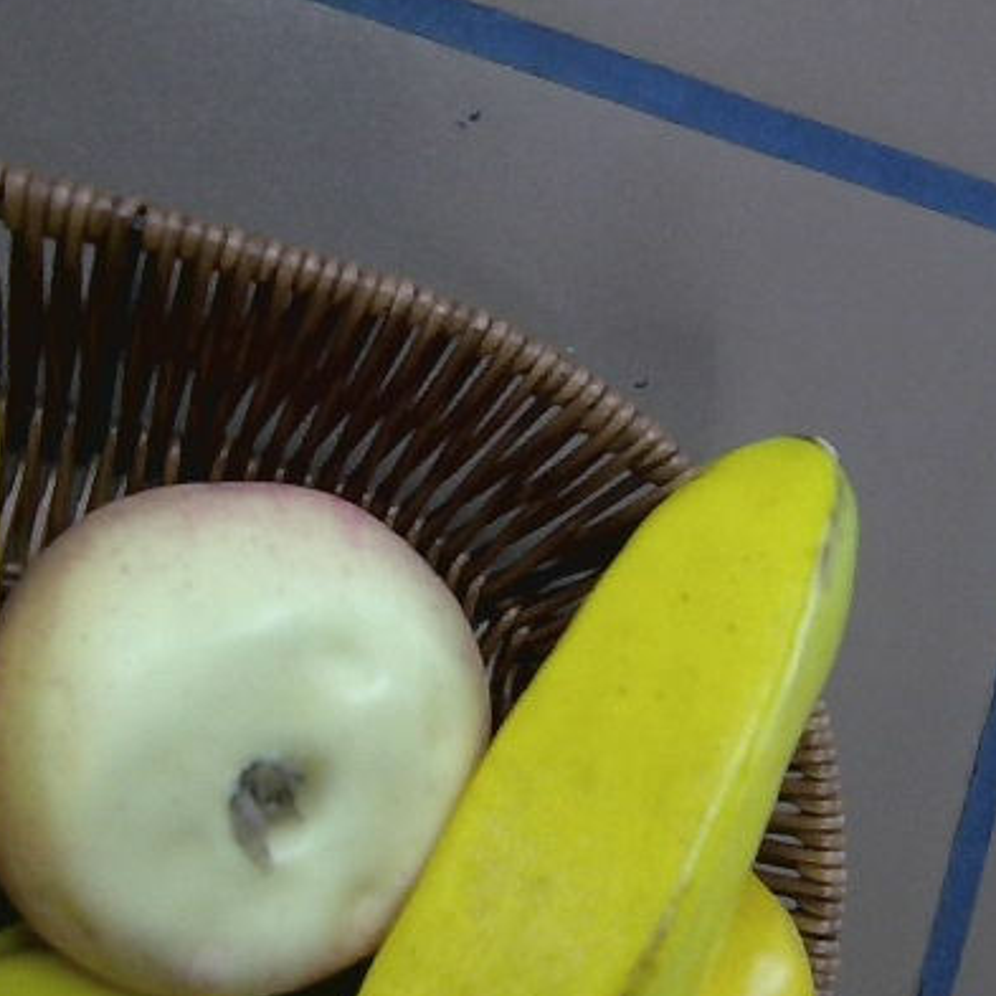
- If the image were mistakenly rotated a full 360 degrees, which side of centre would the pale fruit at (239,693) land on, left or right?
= left
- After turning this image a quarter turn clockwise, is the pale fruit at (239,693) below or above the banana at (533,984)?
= above
